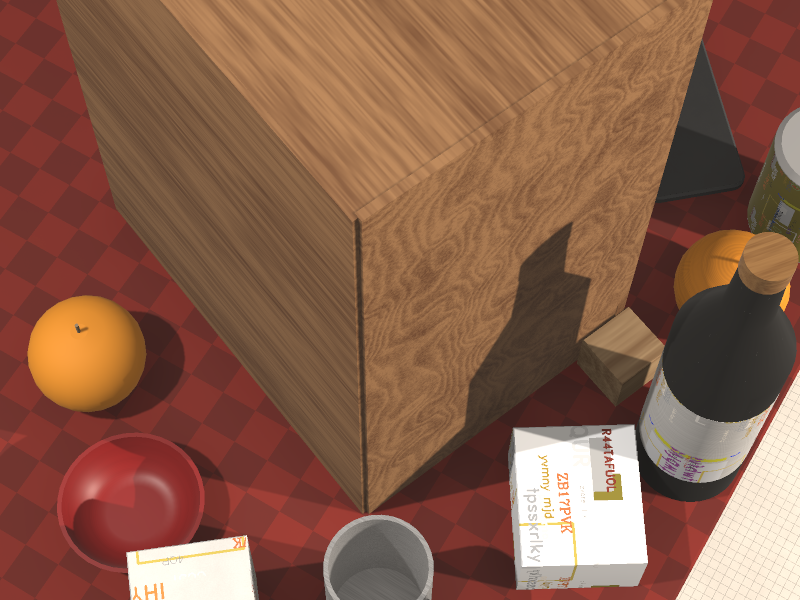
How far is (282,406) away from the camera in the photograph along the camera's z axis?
4.055 ft

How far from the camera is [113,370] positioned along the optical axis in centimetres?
120.1

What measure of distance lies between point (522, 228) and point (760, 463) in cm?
110.5

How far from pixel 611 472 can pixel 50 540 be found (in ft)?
1.253

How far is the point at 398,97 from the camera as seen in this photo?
0.864 meters

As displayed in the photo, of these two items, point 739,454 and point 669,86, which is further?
point 739,454

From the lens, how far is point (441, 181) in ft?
2.825

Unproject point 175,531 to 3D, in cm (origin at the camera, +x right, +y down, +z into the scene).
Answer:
(-15.2, 15.7, 120.9)

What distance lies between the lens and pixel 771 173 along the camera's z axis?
124.2cm

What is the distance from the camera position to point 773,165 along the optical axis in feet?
4.048

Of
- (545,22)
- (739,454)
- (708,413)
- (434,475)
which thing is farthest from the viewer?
(434,475)

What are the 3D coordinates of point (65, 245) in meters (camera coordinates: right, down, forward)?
(-0.245, -0.040, 1.309)

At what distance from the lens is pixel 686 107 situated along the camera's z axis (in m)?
1.354

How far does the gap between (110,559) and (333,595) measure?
186 mm

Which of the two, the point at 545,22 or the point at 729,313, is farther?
the point at 729,313

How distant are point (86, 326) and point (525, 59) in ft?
1.463

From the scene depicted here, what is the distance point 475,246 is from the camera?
96.0 centimetres

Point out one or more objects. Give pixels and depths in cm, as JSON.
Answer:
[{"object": "box", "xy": [576, 507], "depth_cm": 116.9}, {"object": "bowl", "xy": [129, 499], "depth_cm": 122.2}]
